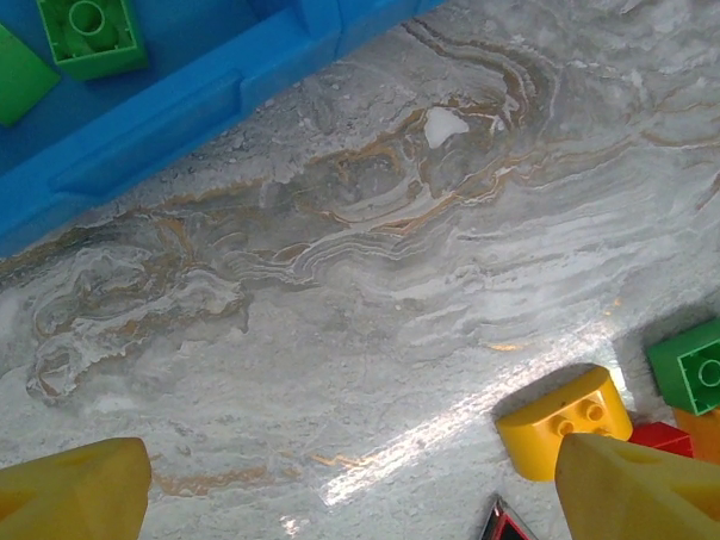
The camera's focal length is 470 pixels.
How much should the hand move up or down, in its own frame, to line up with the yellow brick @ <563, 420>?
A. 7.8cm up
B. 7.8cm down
B.
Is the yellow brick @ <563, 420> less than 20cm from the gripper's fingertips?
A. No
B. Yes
B.
